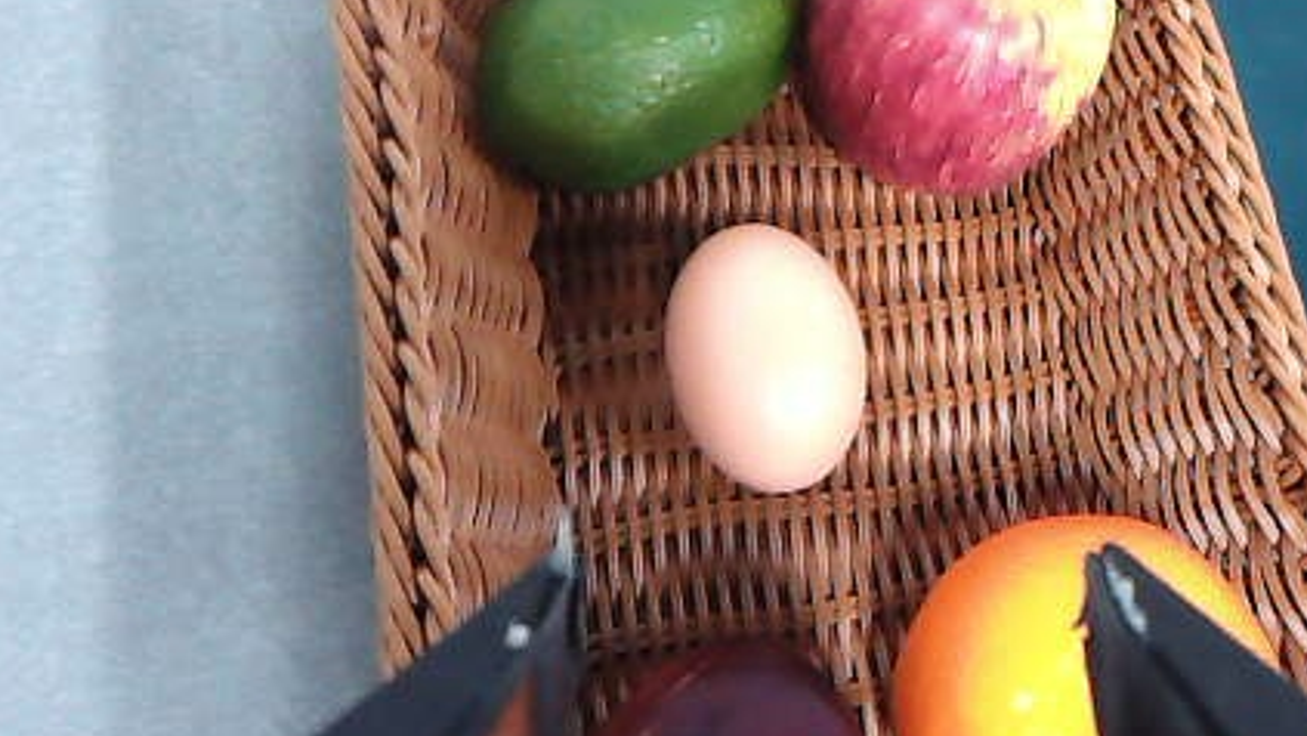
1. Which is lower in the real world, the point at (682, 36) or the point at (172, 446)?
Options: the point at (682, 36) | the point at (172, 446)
the point at (172, 446)
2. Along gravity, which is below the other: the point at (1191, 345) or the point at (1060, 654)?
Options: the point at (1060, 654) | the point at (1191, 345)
the point at (1191, 345)
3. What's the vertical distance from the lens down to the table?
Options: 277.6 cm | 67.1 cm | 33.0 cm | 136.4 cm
33.0 cm
